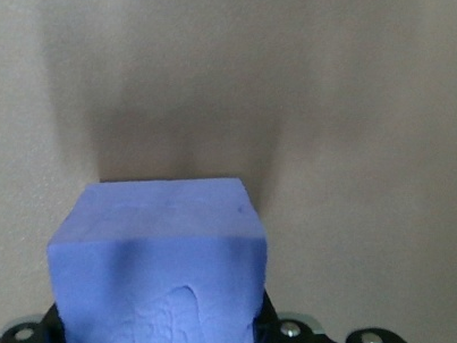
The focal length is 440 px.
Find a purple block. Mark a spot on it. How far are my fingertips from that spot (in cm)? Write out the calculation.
Where the fingertips would meet: pixel (167, 285), depth ≈ 16.4 cm
Purple block: pixel (157, 262), depth ≈ 11.1 cm
Forward = object depth − fingertip depth = 11.1 − 16.4 = -5.3 cm
Right of the fingertips ≈ 0.1 cm
Down from the fingertips ≈ -2.5 cm
Distance = √(forward² + right² + down²) = √((-5.3)² + 0.1² + (-2.5)²) = 5.9 cm
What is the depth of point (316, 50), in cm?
17.7
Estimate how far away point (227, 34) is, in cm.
17.2
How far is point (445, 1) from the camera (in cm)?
17.7
